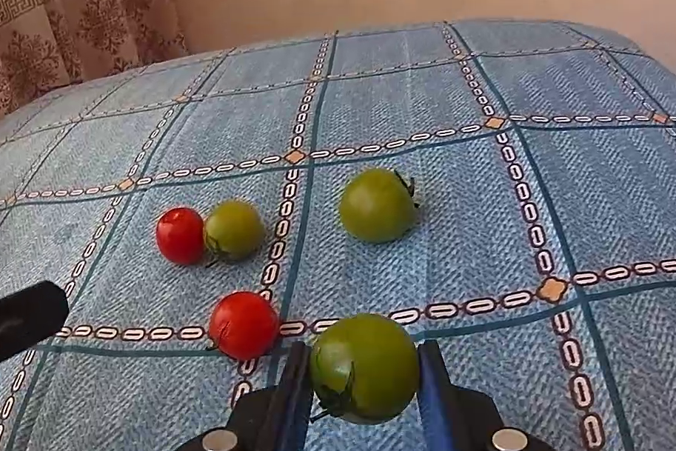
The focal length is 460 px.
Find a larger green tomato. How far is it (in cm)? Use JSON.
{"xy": [378, 204], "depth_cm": 20.4}
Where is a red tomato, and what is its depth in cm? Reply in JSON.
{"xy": [181, 235], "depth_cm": 21.3}
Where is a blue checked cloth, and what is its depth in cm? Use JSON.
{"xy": [628, 195], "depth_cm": 21.4}
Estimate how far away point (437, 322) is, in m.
0.178
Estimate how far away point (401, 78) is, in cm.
35.2
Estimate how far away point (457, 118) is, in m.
0.285
